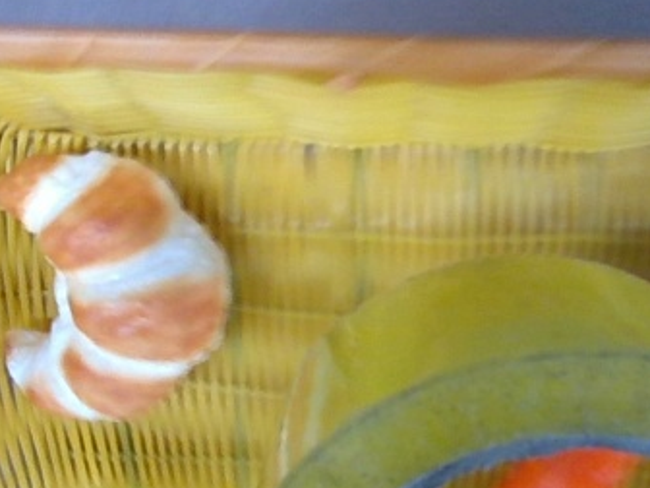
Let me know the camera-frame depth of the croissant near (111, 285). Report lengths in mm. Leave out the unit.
241
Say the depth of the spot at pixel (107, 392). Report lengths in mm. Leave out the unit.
258
